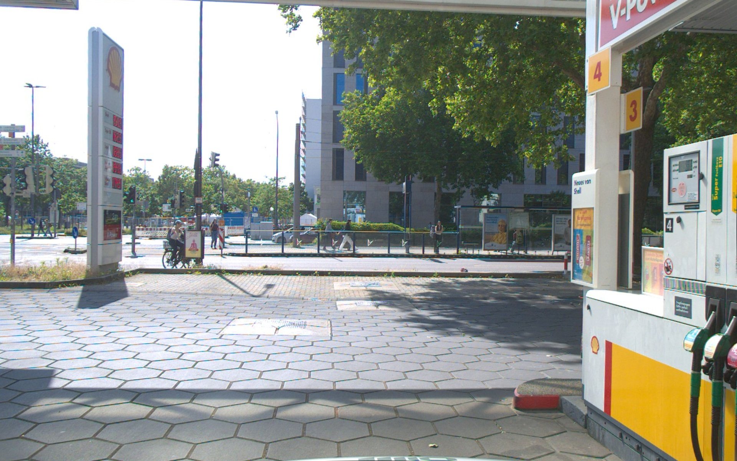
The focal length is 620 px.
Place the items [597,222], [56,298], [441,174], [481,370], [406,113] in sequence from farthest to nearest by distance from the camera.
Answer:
[441,174]
[406,113]
[56,298]
[481,370]
[597,222]

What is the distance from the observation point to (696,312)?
11.0ft

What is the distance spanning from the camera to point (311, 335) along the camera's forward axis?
342 inches

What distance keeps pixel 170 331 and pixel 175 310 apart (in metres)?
2.23

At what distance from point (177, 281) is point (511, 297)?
8.18 metres

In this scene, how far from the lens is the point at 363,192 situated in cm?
6832

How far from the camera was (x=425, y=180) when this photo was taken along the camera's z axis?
5559 centimetres

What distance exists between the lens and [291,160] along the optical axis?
37.3 metres

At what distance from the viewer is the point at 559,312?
37.4 feet

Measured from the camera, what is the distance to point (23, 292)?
12.9 metres

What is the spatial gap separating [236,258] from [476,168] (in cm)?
2944

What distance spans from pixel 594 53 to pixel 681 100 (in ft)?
83.2

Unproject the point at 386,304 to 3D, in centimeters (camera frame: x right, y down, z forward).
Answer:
(23, 148, 1235)

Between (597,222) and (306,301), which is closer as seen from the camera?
(597,222)

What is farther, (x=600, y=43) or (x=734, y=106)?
(x=734, y=106)

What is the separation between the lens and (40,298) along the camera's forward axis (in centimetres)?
1186

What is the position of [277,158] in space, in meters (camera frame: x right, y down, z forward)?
(-8.76, -5.91, 55.89)

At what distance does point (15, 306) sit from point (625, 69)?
10530 millimetres

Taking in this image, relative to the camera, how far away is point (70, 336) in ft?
26.8

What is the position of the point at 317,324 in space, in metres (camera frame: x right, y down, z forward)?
(-0.90, 1.46, 9.76)

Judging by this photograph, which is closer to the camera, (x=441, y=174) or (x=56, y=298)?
(x=56, y=298)

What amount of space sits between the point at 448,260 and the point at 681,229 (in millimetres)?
26566

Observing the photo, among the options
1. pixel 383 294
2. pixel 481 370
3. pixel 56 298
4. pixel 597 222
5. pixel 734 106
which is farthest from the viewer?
pixel 734 106
